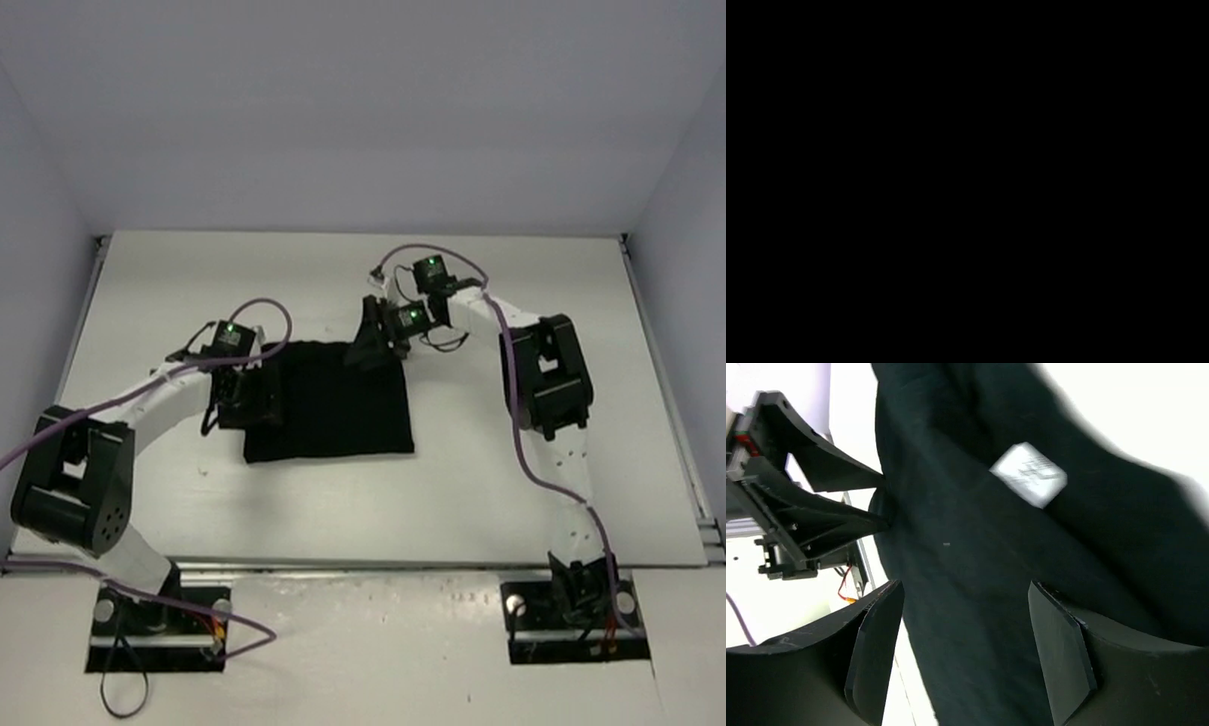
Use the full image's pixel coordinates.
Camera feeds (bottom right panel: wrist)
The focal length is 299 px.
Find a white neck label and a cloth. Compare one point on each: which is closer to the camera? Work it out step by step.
White neck label: pixel (1029, 474), depth ≈ 15.6 cm
Cloth: pixel (975, 559), depth ≈ 18.9 cm
Depths: 15.6 < 18.9
Closer: white neck label
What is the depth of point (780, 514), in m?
0.233
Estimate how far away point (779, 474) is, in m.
0.219
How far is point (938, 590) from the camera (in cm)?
23.1
